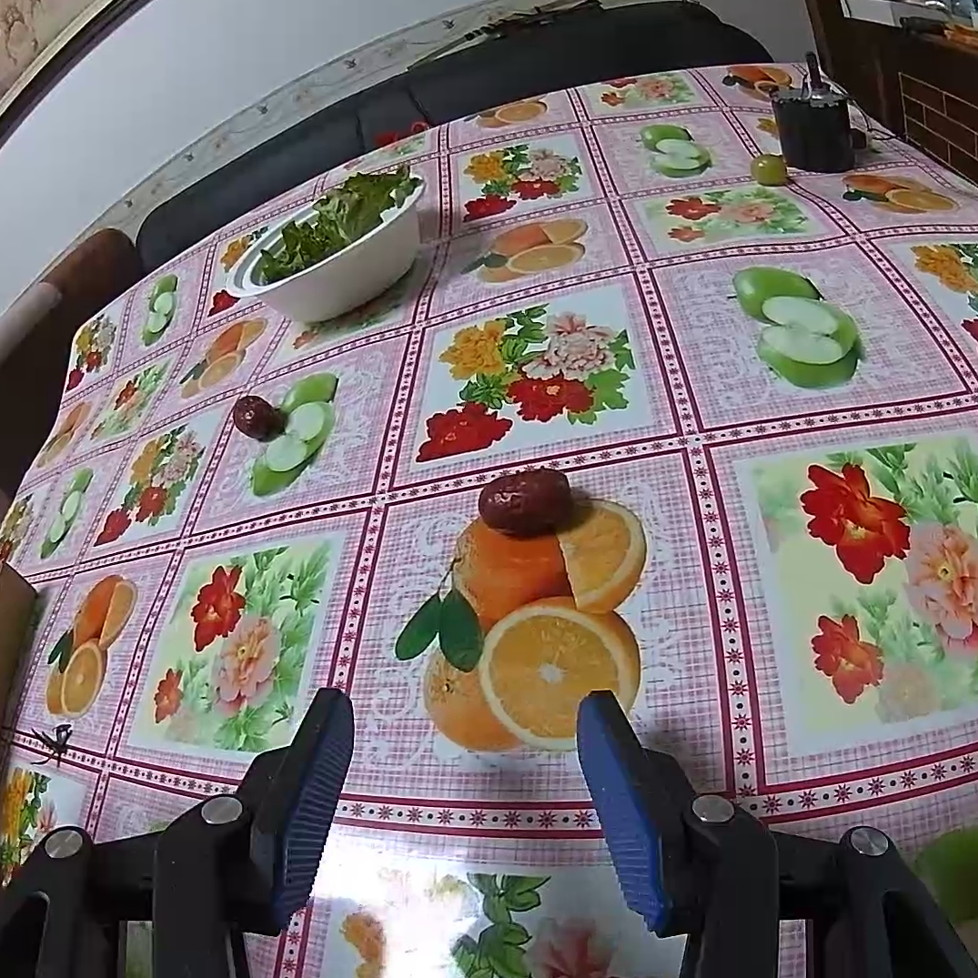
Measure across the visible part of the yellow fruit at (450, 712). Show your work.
Real span ≈ 1.7 cm
Opposite edges: (433, 722), (482, 694)
Span in the image = √((482 − 433)² + (722 − 694)²) = 56 px
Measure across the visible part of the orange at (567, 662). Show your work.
Real span ≈ 4.6 cm
Opposite edges: (492, 713), (626, 623)
Span in the image = √((626 − 492)² + (713 − 623)²) = 161 px
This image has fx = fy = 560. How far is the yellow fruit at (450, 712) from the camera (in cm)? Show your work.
Depth = focal length × real span ÷ span in the image = 560 × 1.7 ÷ 56 = 17.0 cm
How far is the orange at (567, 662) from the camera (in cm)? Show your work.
Depth = focal length × real span ÷ span in the image = 560 × 4.6 ÷ 161 = 16.0 cm
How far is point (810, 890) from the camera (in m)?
0.060
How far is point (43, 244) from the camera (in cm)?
143.4
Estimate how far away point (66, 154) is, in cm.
116.7
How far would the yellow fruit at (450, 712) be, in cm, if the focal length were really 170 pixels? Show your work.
Depth = focal length × real span ÷ span in the image = 170 × 1.7 ÷ 56 = 5.2 cm
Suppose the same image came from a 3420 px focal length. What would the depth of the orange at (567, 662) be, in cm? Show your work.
Depth = focal length × real span ÷ span in the image = 3420 × 4.6 ÷ 161 = 97.7 cm
